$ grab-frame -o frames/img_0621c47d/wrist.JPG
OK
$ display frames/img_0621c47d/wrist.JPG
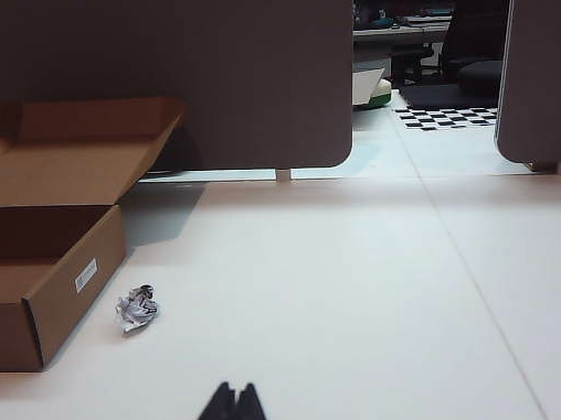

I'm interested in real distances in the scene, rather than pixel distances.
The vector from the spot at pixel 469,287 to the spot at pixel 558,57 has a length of 367 millimetres.
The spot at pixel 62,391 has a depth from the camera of 362 millimetres.
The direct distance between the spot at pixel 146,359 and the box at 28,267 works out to 224 millimetres.
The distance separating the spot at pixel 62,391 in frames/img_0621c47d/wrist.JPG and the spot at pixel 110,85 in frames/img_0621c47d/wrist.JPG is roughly 464 millimetres.
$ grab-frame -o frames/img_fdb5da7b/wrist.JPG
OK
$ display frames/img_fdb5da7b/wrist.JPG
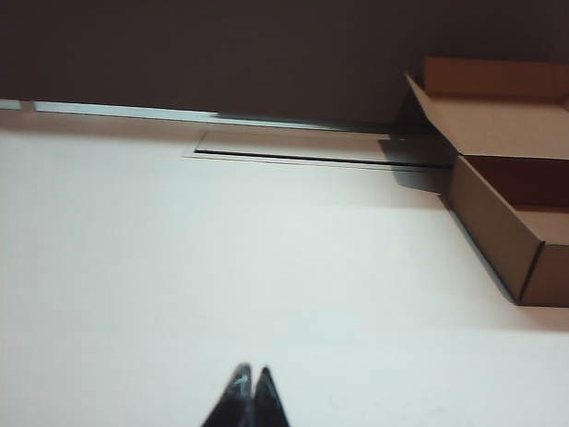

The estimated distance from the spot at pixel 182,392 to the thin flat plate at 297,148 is 437 millimetres.
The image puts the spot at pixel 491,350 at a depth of 304 millimetres.
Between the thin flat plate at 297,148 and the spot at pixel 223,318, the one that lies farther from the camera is the thin flat plate at 297,148.
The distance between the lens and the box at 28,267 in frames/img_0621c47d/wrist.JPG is 533 millimetres.
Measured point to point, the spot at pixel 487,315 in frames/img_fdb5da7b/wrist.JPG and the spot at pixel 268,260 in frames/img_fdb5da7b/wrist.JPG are 191 millimetres apart.
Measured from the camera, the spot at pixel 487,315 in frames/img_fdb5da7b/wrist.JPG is 336 millimetres away.
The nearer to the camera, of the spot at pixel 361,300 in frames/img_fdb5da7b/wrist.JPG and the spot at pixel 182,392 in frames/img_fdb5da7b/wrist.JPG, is the spot at pixel 182,392 in frames/img_fdb5da7b/wrist.JPG.
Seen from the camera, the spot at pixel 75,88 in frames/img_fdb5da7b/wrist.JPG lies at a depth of 709 millimetres.
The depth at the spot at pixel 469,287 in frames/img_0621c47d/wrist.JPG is 460 millimetres.
